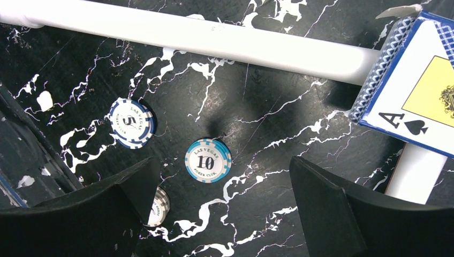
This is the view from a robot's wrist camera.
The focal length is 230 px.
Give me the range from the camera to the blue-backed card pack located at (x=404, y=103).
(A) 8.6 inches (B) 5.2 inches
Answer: B
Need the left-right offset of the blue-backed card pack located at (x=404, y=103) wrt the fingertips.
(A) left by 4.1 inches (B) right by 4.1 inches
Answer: B
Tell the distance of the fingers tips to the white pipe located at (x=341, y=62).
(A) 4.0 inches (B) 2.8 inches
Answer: A
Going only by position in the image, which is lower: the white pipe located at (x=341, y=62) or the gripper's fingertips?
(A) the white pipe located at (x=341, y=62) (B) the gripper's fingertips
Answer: B
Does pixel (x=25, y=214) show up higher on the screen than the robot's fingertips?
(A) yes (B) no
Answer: B
